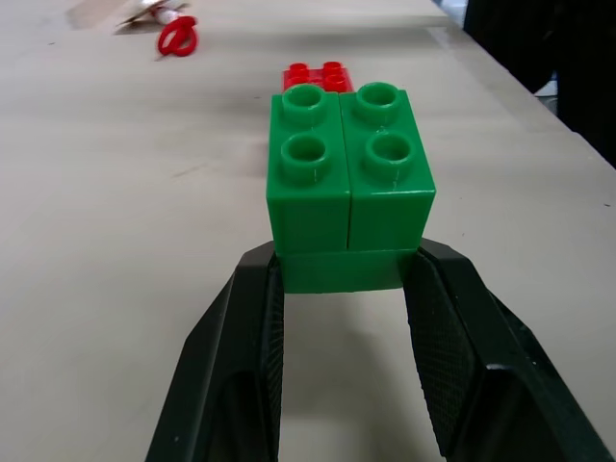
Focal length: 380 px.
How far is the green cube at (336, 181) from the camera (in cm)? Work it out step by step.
Physical span ≈ 3.3 cm
Edge pixels: (267, 187), (431, 175)
Apparent span = √((431 − 267)² + (187 − 175)²) = 164 px
Depth = focal length × physical span ÷ apparent span = 380 × 3.3 ÷ 164 = 7.6 cm
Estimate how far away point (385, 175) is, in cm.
7.4
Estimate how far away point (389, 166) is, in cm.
7.3
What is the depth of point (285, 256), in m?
0.087
